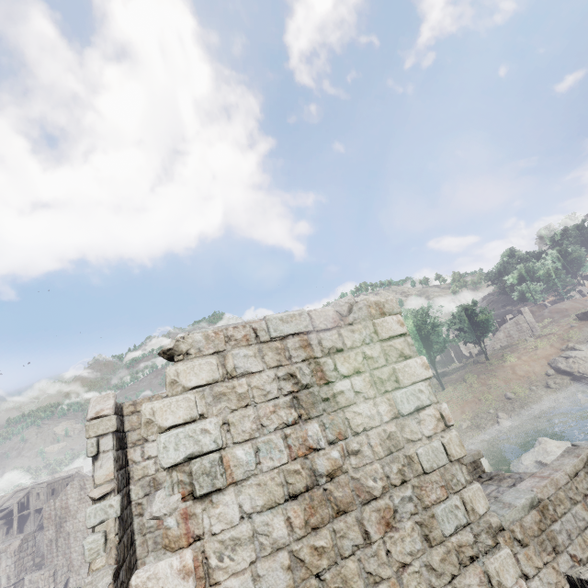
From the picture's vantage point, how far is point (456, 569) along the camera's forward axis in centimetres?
408

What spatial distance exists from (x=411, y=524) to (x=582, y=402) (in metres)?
40.9

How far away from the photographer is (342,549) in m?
3.74

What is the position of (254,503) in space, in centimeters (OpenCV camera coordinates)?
(-48, 260, 364)

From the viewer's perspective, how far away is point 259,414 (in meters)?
4.09

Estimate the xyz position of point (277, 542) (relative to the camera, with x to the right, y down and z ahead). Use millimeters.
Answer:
(-205, 3000, 3549)

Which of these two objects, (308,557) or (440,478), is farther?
(440,478)

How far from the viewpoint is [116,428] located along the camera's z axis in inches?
265

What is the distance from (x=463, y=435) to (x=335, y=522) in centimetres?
3605

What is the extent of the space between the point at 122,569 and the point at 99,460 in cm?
205

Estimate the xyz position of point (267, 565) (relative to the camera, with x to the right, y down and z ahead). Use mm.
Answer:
(-305, 3167, 3430)

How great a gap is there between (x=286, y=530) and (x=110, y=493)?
459 centimetres

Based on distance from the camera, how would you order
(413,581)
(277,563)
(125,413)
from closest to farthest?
(277,563)
(413,581)
(125,413)

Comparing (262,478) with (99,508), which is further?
(99,508)

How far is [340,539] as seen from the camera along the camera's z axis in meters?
3.78

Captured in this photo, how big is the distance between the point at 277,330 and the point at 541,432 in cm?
3655

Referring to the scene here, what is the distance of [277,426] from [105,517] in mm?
4684

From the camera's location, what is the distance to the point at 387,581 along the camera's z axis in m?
3.76

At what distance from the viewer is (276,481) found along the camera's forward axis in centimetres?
381

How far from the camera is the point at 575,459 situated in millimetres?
7004

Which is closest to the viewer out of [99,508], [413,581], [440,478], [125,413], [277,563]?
[277,563]

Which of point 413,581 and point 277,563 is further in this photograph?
point 413,581

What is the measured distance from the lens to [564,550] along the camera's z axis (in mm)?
5961
